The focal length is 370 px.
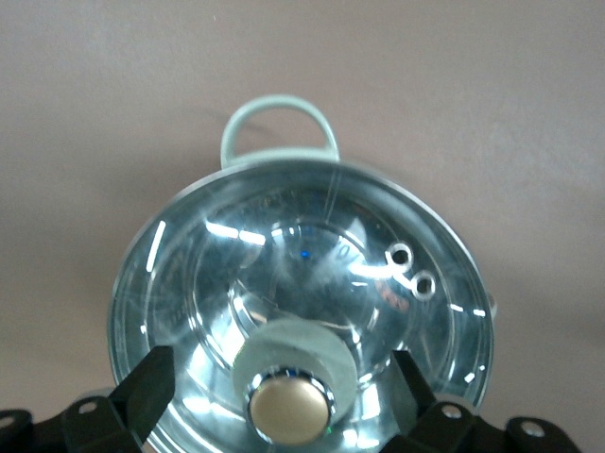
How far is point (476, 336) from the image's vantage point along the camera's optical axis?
22.1 cm

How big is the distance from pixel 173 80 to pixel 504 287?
36.6 centimetres

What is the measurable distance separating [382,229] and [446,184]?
138mm

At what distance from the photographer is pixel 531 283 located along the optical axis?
1.149 feet

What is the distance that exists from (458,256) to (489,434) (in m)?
0.12

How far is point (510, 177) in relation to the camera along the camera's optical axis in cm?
33.2

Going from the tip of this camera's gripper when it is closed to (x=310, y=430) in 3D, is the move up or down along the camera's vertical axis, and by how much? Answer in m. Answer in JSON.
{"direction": "down", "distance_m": 0.036}

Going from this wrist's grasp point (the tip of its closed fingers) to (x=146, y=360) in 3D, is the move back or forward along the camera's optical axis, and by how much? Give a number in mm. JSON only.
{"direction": "back", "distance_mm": 30}

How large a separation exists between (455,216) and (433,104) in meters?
0.10

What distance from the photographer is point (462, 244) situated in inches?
8.08

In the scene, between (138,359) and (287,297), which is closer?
(138,359)

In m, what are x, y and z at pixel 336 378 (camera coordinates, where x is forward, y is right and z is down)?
(0.193, 0.016, 0.079)

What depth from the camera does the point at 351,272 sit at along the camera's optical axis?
0.28 m

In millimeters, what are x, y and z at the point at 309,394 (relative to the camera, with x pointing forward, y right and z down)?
(175, 2, 79)

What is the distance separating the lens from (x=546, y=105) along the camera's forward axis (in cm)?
31.8

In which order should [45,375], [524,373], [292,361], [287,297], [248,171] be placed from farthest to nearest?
[45,375] > [524,373] > [287,297] > [248,171] > [292,361]

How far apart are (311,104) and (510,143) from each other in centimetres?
18.2

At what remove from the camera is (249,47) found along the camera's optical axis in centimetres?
32.0

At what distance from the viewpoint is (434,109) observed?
32.3 cm

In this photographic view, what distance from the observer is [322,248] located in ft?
0.92

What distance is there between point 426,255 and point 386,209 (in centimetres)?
3.8

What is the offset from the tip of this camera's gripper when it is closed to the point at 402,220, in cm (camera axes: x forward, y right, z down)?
(5.0, 6.7, -6.8)

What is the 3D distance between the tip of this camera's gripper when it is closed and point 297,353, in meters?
0.02

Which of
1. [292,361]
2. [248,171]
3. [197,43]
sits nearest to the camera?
[292,361]

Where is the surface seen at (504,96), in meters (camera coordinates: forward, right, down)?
(0.319, 0.174, -0.118)

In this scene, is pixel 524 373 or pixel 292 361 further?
pixel 524 373

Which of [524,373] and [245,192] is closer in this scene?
[245,192]
